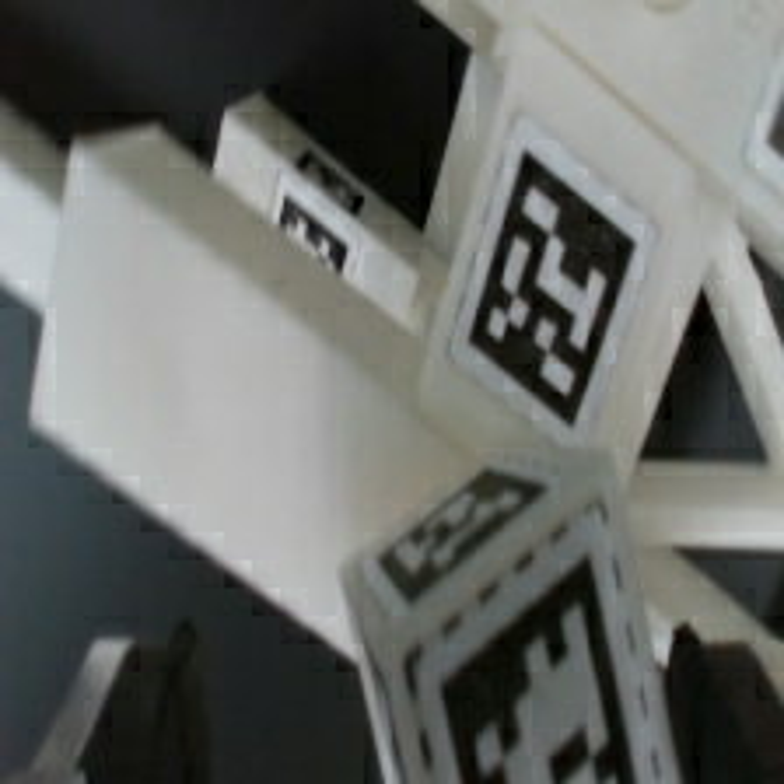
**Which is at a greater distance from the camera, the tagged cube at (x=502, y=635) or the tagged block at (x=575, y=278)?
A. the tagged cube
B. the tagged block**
B

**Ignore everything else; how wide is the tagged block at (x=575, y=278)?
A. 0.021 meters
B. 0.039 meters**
B

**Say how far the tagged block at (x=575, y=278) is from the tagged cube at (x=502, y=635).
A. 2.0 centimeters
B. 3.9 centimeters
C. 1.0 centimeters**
B

